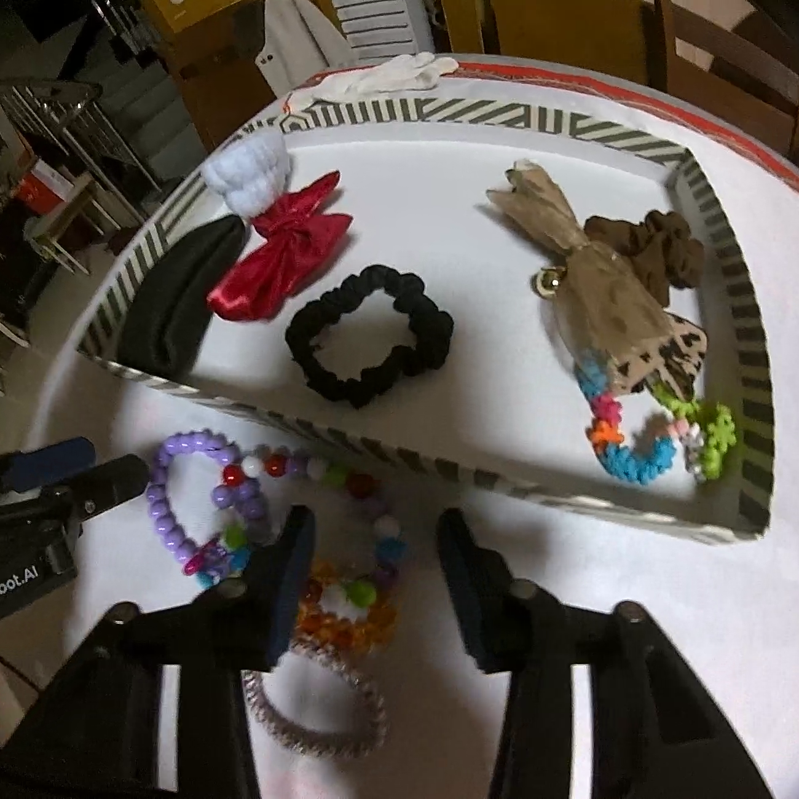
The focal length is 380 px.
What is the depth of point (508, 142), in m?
0.187
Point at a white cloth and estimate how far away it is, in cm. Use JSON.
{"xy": [250, 173], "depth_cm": 17.4}
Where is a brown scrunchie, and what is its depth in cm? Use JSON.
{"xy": [663, 254], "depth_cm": 12.0}
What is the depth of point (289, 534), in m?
0.099
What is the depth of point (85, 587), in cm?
15.7
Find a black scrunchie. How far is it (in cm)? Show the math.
Location: (431, 322)
Endpoints: (303, 371), (432, 301)
Span in the image = √((432 - 303)² + (371 - 301)²) = 147 px
True span ≈ 6.1 cm
Depth = focal length × true span / span in the image = 380 × 6.1 / 147 = 15.8 cm
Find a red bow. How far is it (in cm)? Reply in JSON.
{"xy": [301, 236], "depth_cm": 16.6}
